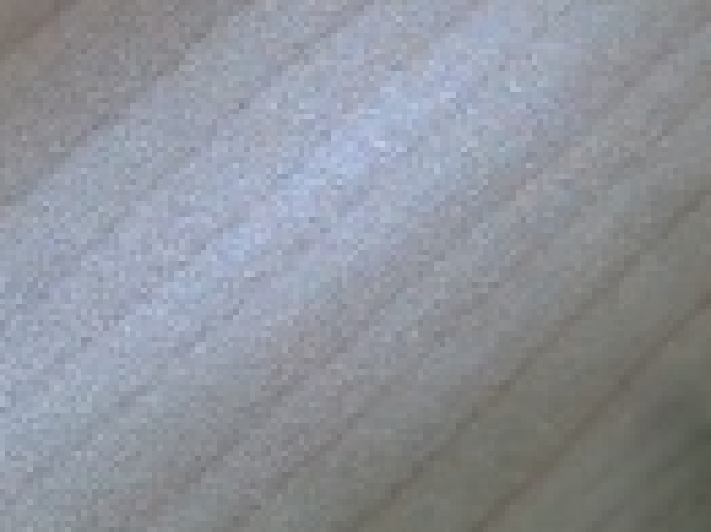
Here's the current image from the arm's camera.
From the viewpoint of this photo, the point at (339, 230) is 10.7 cm away.
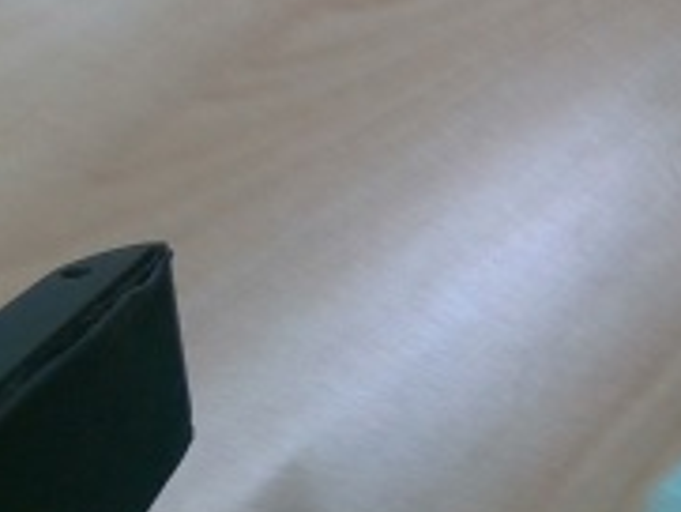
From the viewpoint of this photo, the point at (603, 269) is 15.6 cm away.
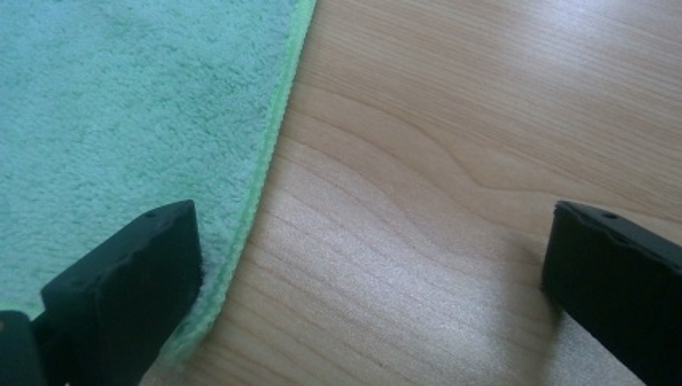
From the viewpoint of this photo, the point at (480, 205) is 10.6 cm away.
